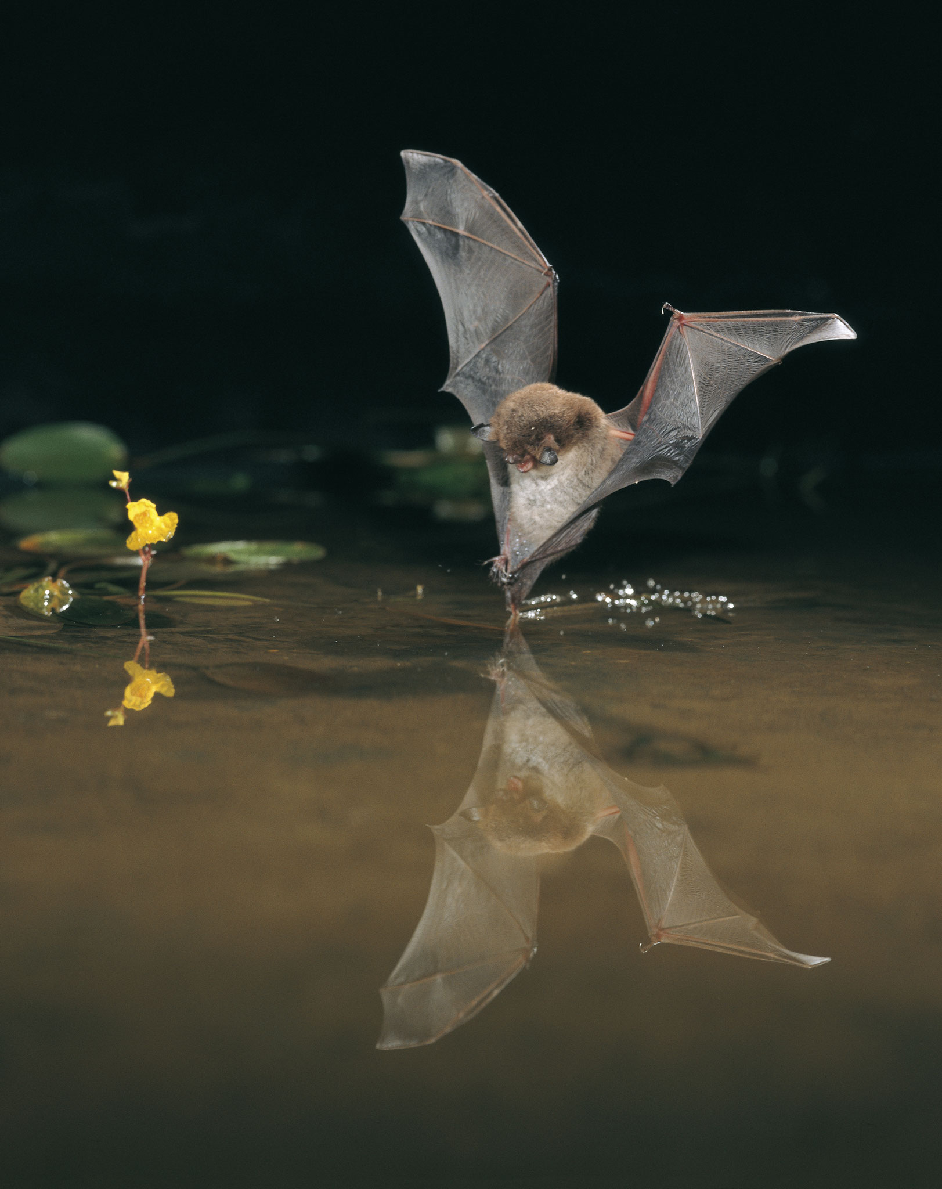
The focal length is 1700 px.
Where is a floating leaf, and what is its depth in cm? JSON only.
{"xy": [257, 552], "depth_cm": 62.0}
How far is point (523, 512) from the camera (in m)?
0.53
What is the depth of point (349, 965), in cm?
33.0
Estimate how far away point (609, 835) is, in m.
0.37
